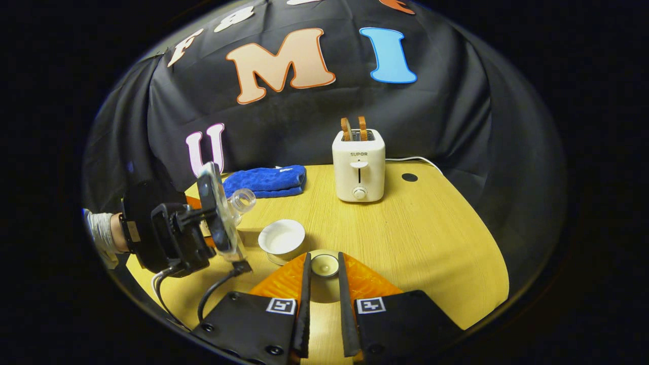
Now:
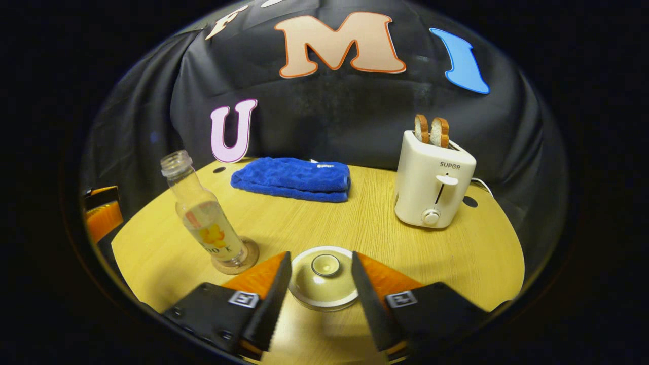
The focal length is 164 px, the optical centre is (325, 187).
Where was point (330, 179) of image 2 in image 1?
[287, 179]
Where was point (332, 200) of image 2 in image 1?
[291, 194]
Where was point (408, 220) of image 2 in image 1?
[345, 198]
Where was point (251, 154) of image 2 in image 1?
[228, 170]
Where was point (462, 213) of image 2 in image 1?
[399, 187]
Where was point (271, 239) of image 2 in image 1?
[251, 228]
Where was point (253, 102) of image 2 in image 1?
[221, 126]
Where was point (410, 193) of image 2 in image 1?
[339, 179]
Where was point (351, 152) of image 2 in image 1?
[306, 155]
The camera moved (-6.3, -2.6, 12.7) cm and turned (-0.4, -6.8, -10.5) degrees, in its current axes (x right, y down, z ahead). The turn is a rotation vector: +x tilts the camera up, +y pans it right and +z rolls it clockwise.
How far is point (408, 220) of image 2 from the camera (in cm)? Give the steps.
Match in image 1: (345, 198)
Lens distortion: too large to triangulate
Estimated depth ≈ 27.3 cm
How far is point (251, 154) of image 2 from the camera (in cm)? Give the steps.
Match in image 1: (228, 170)
Lens distortion: too large to triangulate
Estimated depth ≈ 66.2 cm
